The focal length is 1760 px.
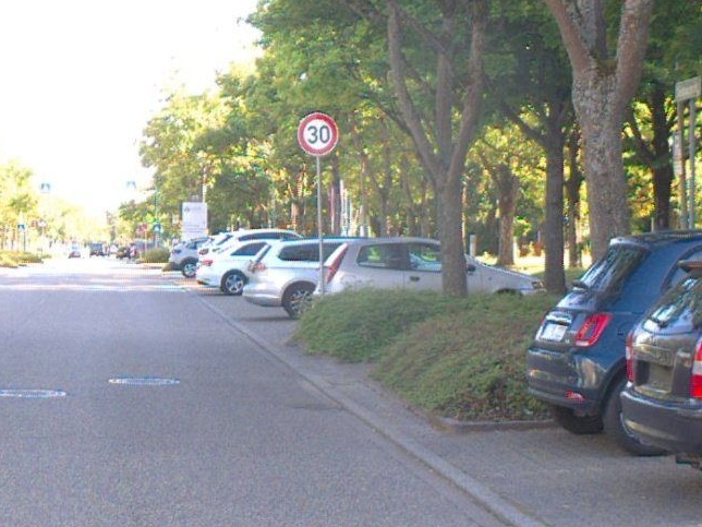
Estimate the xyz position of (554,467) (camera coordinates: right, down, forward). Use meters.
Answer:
(1.35, 1.30, 12.02)

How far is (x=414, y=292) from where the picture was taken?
23.5 m

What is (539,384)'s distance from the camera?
526 inches

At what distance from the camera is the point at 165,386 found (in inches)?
727

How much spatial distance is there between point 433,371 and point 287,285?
1701cm

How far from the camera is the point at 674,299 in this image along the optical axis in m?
10.9

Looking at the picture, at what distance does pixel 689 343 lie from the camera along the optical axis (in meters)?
10.0

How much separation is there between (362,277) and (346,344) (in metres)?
6.26

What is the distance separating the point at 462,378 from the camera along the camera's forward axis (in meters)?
15.1

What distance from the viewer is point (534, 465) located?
39.9 ft

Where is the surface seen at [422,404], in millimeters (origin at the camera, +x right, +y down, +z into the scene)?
(625, 1189, 15785)

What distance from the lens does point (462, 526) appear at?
9800mm

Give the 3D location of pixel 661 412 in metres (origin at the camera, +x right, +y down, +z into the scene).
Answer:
(1.74, 0.80, 10.16)

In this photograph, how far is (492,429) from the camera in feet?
46.5
